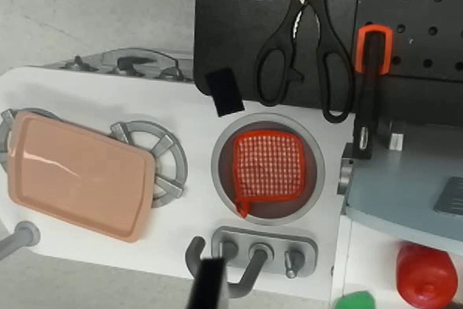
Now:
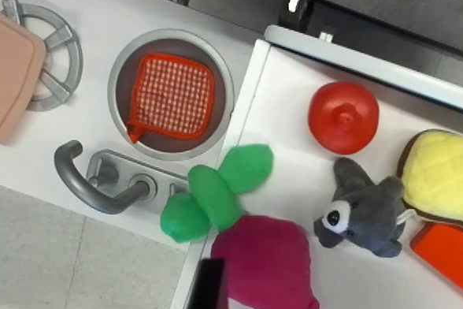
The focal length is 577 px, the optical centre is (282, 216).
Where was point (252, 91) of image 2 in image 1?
[345, 253]
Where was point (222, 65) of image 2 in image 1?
[305, 133]
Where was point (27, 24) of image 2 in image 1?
[134, 139]
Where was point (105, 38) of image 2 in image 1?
[200, 136]
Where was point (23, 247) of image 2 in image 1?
[165, 289]
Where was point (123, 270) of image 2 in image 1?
[254, 293]
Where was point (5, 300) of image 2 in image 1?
out of view
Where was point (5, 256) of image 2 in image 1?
[152, 299]
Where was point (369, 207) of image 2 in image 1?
out of view
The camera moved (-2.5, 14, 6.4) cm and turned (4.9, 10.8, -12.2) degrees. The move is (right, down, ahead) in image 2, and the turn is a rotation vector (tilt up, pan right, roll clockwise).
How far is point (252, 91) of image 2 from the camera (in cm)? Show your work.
In image 1: (345, 253)
Lens distortion: small
Without the rotation = (345, 253) rotated by (-4.9, -10.8, 12.2) degrees = (222, 304)
Parallax in y = 304 - 91 = 213 px
Pixels from centre = 304 - 216 = 88 px
Depth = (focal length · move down - pixels from centre · move ahead) / parallax = (577 · 14 - 88 · 6.4) / 213 = (8078 - 563.2) / 213 = 7514.8 / 213 = 35.3 cm
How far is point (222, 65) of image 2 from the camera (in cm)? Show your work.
In image 1: (305, 133)
Lens distortion: small
Without the rotation = (305, 133) rotated by (-4.9, -10.8, 12.2) degrees = (208, 177)
Parallax in y = 177 - 65 = 112 px
Pixels from centre = 177 - 216 = -39 px
Depth = (focal length · move down - pixels from centre · move ahead) / parallax = (577 · 14 - (-39) · 6.4) / 112 = (8078 - (-249.6)) / 112 = 8327.6 / 112 = 74.4 cm
